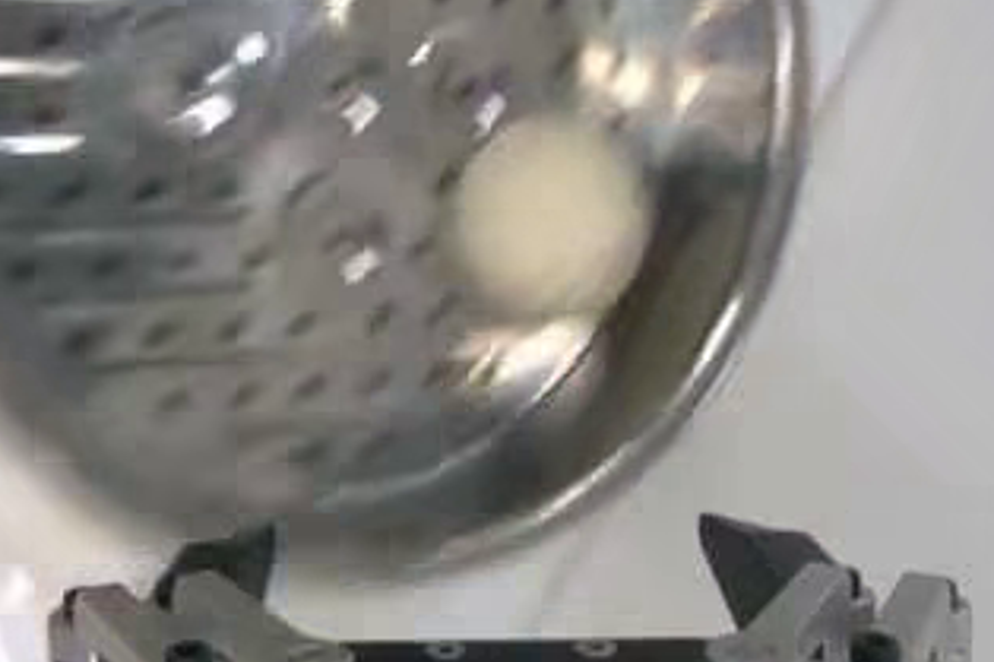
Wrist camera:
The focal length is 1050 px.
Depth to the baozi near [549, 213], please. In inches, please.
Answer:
Looking through the camera, the baozi near [549, 213] is about 14.0 inches away.
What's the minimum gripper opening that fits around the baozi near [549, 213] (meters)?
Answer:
The estimated width of the baozi near [549, 213] is 0.068 meters.
